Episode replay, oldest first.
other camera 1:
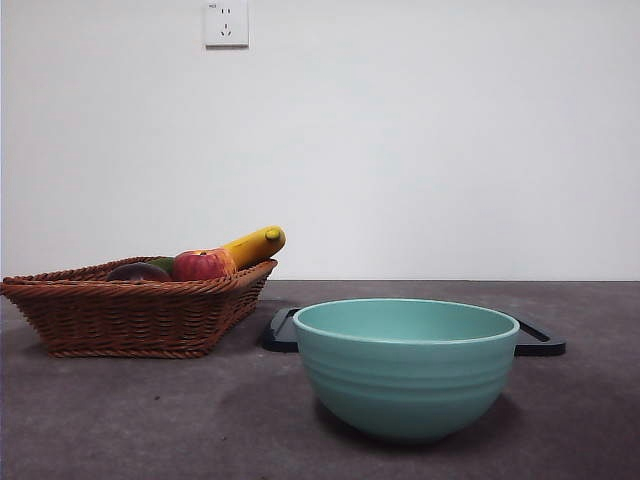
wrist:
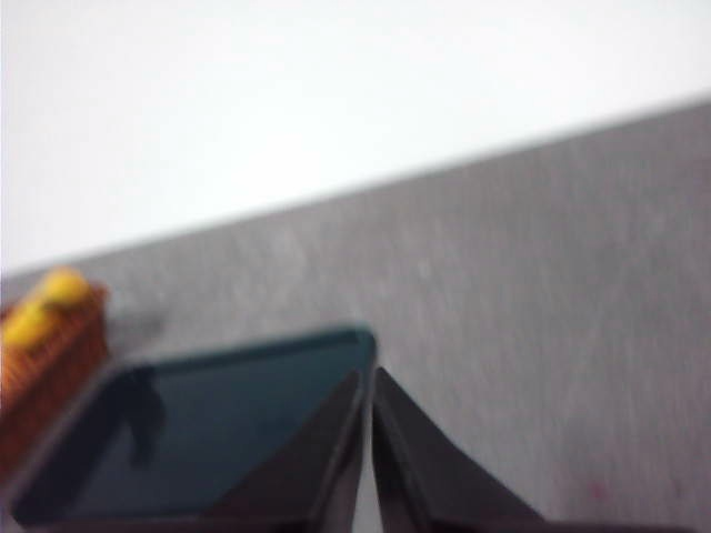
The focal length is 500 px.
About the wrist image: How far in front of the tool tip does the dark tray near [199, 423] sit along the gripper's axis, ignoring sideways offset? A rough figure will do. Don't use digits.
twenty-one centimetres
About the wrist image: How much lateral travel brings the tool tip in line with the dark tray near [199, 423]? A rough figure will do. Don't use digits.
thirteen centimetres left
